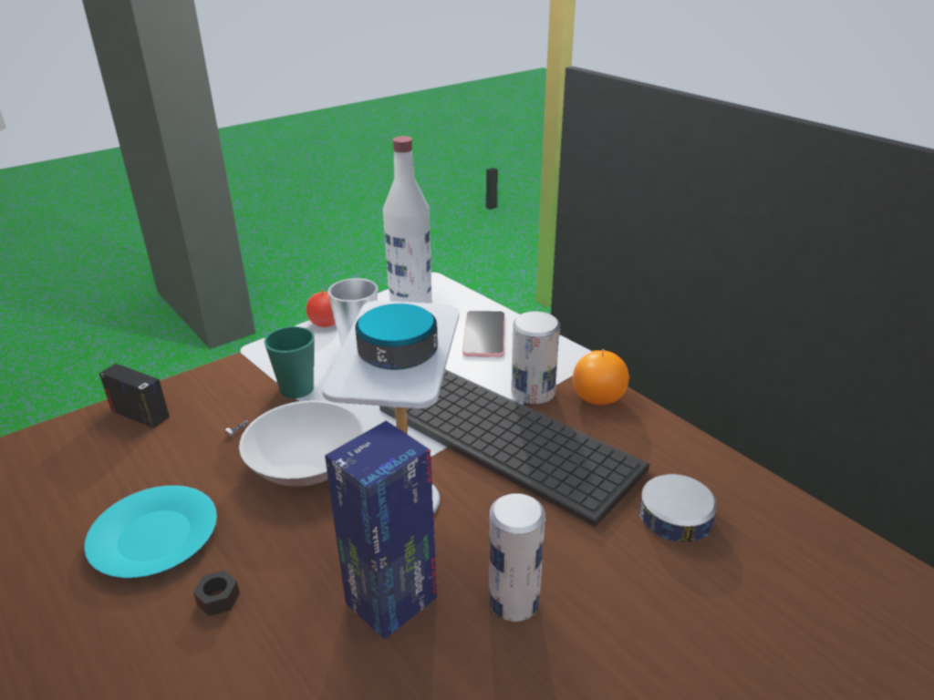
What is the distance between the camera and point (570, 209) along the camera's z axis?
59.86 inches

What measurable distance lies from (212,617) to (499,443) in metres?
0.401

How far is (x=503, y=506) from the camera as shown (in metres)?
0.720

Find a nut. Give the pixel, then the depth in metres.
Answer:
(219, 600), 0.769 metres

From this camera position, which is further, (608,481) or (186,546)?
(608,481)

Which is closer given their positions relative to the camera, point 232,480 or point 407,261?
point 232,480

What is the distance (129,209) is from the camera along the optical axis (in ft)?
13.237

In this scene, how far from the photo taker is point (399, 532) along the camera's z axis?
0.698m

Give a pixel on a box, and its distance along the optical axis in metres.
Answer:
(384,525), 0.677 metres

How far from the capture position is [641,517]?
881 mm

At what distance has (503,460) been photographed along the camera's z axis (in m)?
0.953

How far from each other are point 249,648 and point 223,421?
0.390 meters

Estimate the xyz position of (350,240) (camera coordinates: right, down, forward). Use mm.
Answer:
(-571, -539, 3667)

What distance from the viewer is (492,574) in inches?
29.33

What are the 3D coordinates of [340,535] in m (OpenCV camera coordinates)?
(-0.123, 0.180, 0.725)

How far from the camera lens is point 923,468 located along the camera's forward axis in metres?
1.108

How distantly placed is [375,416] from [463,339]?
23.1cm

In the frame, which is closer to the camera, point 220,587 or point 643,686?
point 643,686

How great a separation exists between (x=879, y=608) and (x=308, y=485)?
65.0 centimetres
